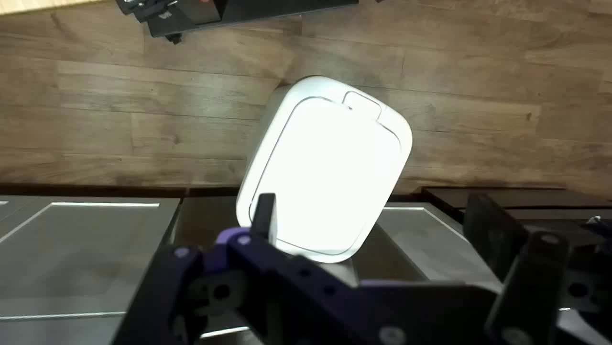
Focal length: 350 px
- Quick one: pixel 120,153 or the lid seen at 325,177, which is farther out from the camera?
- The farther one is pixel 120,153.
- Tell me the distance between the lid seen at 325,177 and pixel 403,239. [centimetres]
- approx 43.9 cm
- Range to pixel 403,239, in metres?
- Pixel 403,239 sits about 1.058 m away.
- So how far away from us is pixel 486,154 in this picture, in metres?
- Approximately 1.479 m.
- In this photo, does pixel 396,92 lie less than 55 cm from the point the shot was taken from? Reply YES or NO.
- NO
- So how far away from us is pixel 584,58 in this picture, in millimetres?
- Roughly 1442 mm.
